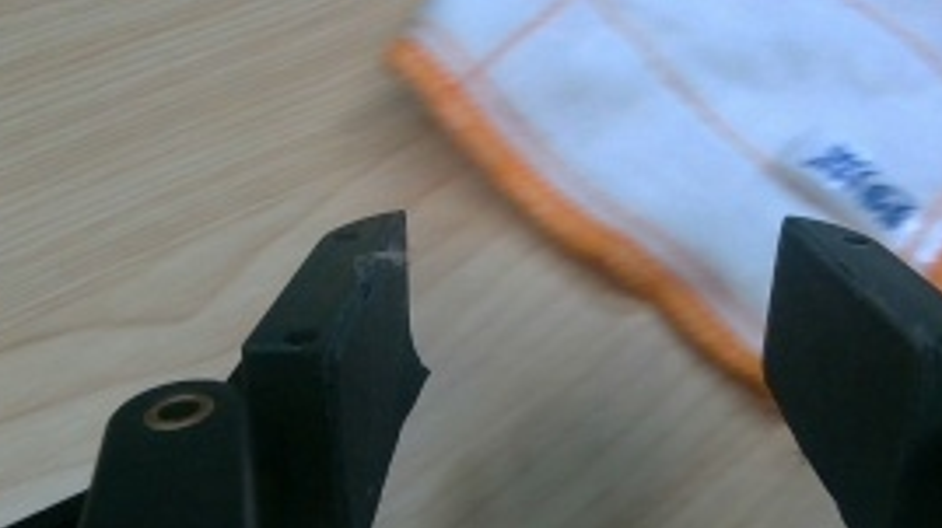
estimated depth of the small printed label near (835,169): 6 inches
the small printed label near (835,169) estimated length: 1 inch
